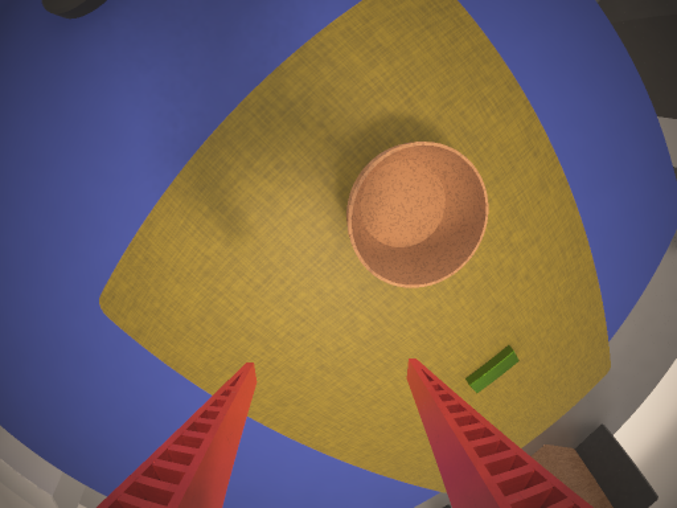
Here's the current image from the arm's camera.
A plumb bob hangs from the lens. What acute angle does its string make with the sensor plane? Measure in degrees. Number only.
67
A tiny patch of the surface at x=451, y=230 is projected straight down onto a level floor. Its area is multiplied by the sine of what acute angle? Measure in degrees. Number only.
26
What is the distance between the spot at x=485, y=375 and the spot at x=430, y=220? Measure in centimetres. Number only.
18.1
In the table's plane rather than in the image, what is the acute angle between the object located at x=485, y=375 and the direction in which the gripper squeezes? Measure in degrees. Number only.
40
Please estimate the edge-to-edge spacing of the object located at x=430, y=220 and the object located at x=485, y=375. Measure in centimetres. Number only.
15.5
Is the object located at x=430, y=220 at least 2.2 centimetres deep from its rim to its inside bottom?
Yes
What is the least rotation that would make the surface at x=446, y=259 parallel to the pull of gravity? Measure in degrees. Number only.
10
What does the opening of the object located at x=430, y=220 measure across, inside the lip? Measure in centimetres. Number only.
8.2
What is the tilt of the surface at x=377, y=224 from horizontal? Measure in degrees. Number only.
0
